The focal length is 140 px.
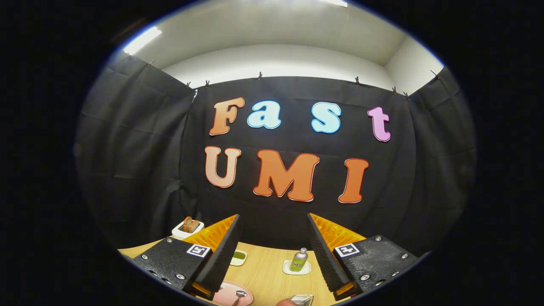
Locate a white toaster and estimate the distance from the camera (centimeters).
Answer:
(188, 228), 47.2 centimeters

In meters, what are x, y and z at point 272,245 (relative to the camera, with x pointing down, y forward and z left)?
(0.646, 0.738, 0.019)

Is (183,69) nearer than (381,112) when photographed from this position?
No

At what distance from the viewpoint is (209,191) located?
0.879m

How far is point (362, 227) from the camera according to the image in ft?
2.179

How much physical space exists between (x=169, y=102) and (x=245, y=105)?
586mm

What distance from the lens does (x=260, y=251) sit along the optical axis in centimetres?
61.9

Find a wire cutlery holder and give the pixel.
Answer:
[302, 299]

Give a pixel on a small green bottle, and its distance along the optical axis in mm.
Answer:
(299, 259), 416 mm

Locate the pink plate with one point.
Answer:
(231, 294)

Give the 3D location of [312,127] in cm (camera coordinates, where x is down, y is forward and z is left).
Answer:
(-21.7, 81.7, -22.7)

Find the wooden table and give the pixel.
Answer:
(265, 271)

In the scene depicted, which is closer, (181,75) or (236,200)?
(236,200)

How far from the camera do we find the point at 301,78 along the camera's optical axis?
0.899 meters

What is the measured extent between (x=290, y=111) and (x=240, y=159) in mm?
473

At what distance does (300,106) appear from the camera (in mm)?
854

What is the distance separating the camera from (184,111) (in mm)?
848

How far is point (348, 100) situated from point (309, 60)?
24.61 inches

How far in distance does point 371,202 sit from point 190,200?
127.7 cm

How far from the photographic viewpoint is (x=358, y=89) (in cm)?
81.5

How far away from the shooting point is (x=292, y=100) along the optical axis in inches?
34.32

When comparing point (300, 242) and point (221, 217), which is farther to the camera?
point (221, 217)
